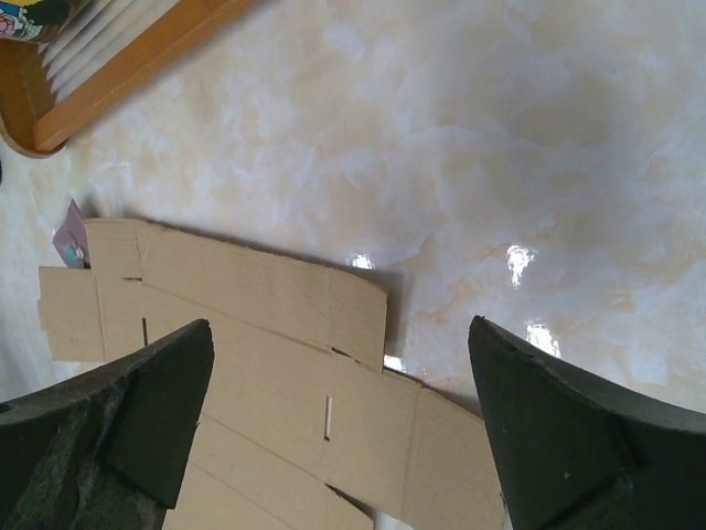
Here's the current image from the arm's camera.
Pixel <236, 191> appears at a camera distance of 259 mm.
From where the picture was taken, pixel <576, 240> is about 167 mm away.
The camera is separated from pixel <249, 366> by 284 mm.
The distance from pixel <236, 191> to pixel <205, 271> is 61 mm.
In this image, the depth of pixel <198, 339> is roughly 131 mm.
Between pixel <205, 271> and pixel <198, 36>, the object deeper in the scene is pixel <205, 271>.
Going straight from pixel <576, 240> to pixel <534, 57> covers 71 mm.
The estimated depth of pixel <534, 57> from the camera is 162 mm.
